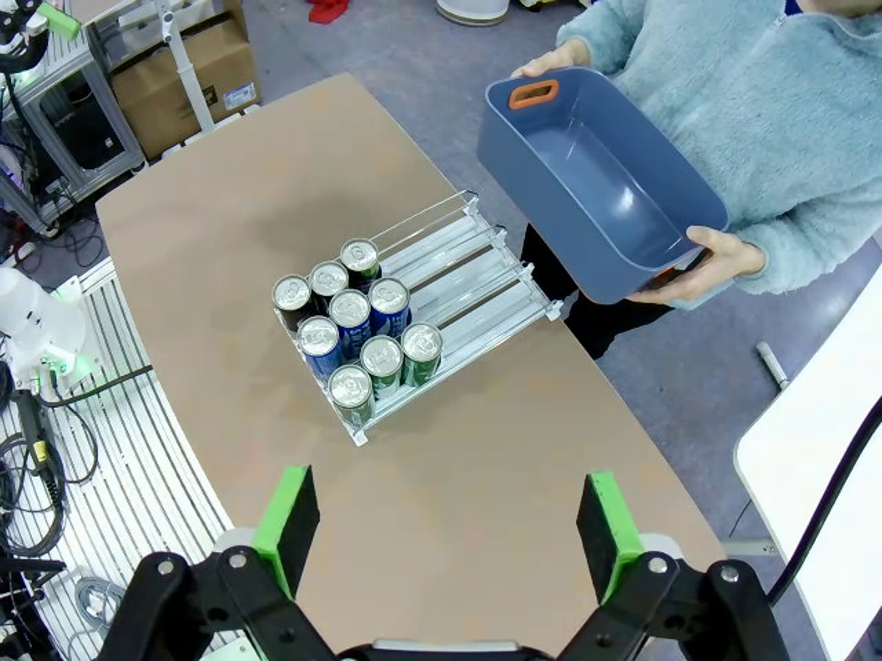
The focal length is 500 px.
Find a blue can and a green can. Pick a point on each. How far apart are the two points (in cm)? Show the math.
Blue can: at (317, 333), depth: about 59.2 cm
Green can: at (421, 340), depth: about 60.4 cm
Difference across the image: about 12.6 cm
Depth difference = 60.4 - 59.2 = 1.2 cm
Straight-line distance = sqrt(difference across the image^2 + depth difference^2) = sqrt(12.6^2 + 1.2^2) = 12.7 cm
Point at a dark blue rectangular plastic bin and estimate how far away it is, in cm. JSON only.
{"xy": [604, 186], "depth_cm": 61.5}
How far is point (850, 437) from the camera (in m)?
0.779
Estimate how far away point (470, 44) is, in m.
2.215
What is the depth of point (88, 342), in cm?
82.3
